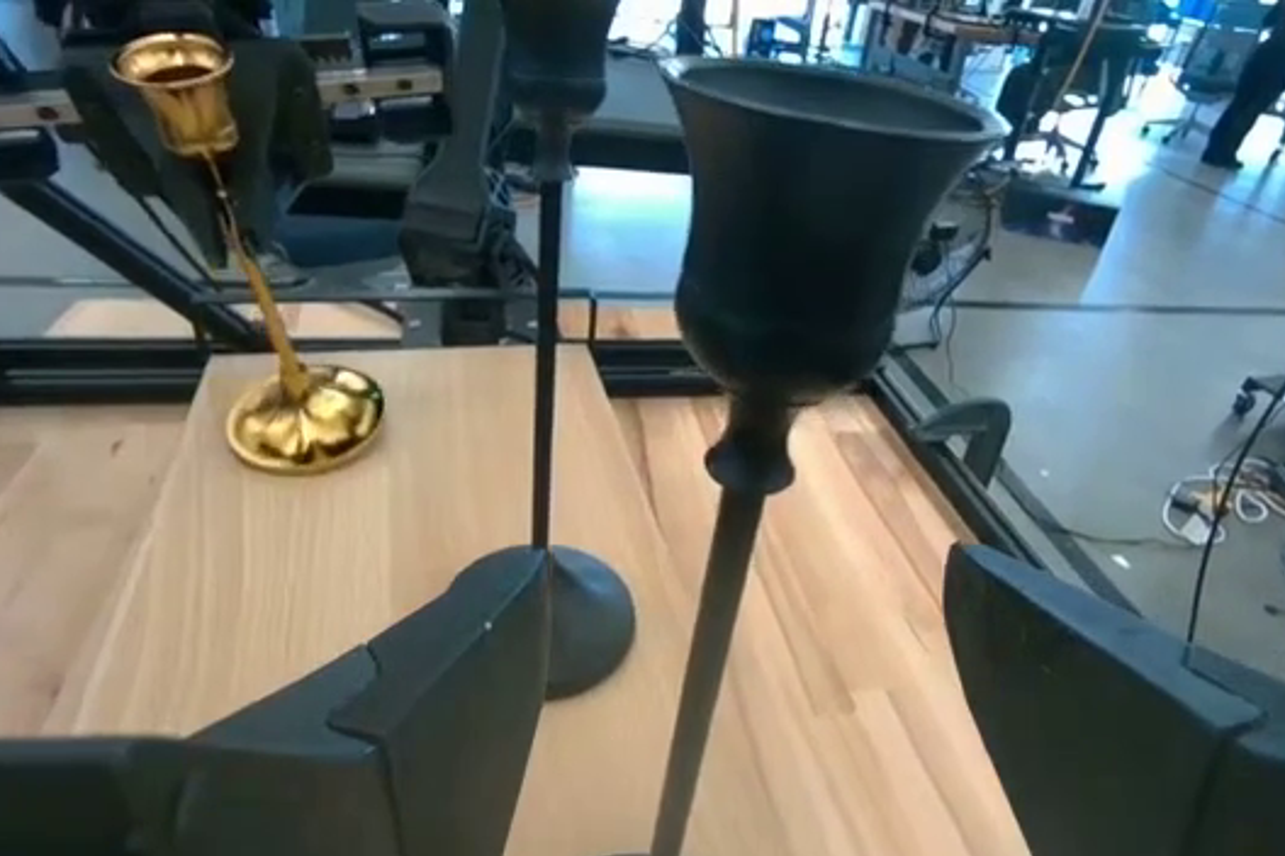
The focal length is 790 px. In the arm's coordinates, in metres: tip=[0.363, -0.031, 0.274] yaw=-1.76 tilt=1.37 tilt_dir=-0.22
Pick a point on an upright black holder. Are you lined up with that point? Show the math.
Upright black holder: at (816, 220)
Spot straight below the gripper: (757, 577)
Gap right in the picture ≈ -0.004 m
Gap up in the picture ≈ -0.011 m (measured in the arm's xy plane; from this camera angle, the point appears above the landing spot)
Picture right, in the arm's axes = (cos(yaw), sin(yaw)) = (cos(-1.76), sin(-1.76)) = (-0.188, -0.982)
Picture up, in the arm's axes = (-sin(yaw), cos(yaw)) = (0.982, -0.188)
Move = gap right * picture right + gap up * picture up = -0.004 * (-0.188, -0.982) + (-0.011) * (0.982, -0.188) = (-0.010, 0.006) m
New position = tip + move = (0.363, -0.031) + (-0.010, 0.006) = (0.353, -0.025) m
Length of the move = sqrt((-0.010)^2 + 0.006^2) = 0.012 m
Lined up (within 0.02 m)? 0.012 < 0.02, so yes
